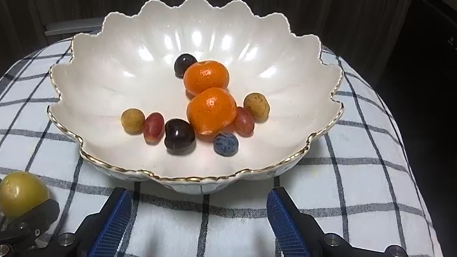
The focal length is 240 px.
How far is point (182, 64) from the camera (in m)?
0.28
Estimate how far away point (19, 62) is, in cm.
32.6
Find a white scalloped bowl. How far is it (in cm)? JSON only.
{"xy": [120, 69], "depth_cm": 28.5}
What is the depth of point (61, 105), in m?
0.18
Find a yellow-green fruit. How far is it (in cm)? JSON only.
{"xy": [256, 103], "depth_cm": 23.0}
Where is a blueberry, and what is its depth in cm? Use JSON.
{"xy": [225, 144], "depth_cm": 21.0}
